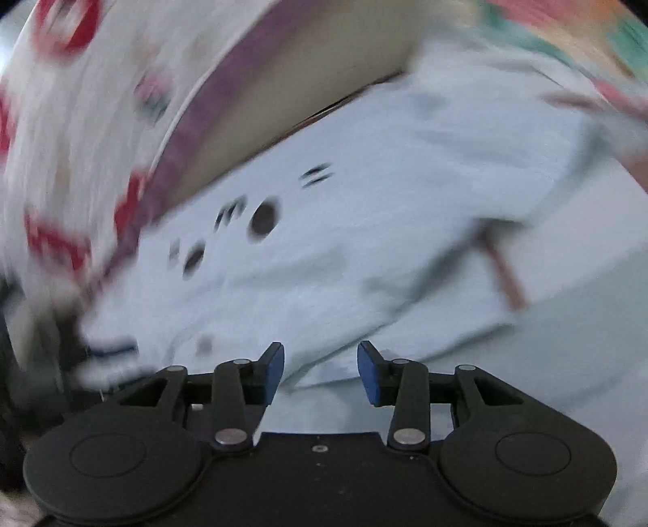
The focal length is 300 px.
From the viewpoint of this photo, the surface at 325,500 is 40 mm away.
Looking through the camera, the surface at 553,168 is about 165 mm away.
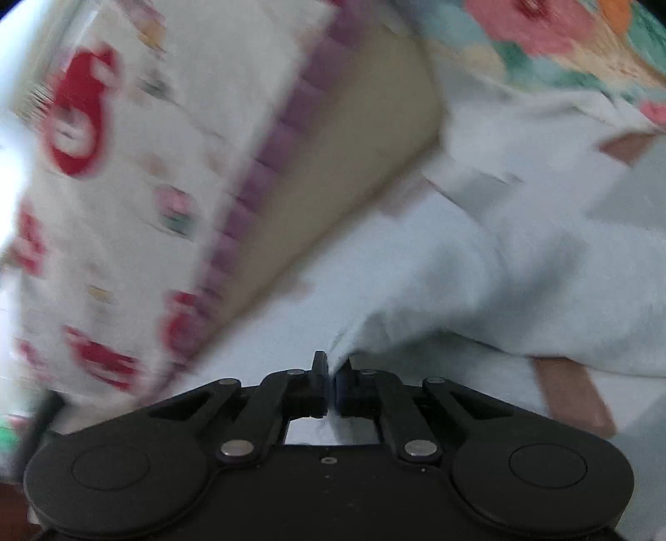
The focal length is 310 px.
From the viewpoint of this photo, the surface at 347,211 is 452 mm away.
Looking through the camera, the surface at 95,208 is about 406 mm away.
